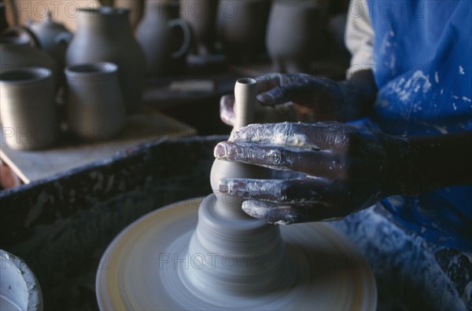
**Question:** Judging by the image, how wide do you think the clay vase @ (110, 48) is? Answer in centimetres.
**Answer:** 13.2 centimetres.

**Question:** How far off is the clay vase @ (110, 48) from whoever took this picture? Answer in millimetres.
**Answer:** 1228 millimetres.

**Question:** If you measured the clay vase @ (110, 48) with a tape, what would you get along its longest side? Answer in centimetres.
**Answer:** 20.0 centimetres.

